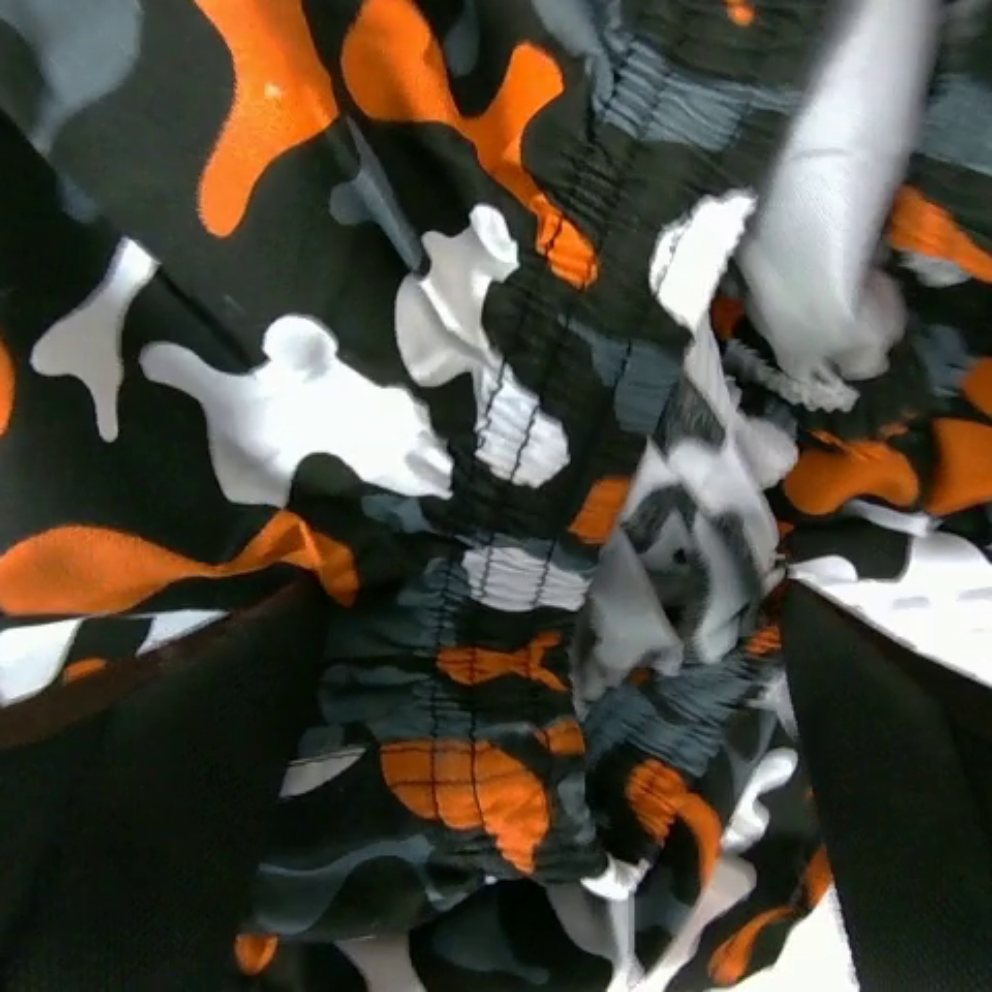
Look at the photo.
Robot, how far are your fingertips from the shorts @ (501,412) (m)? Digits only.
0.045
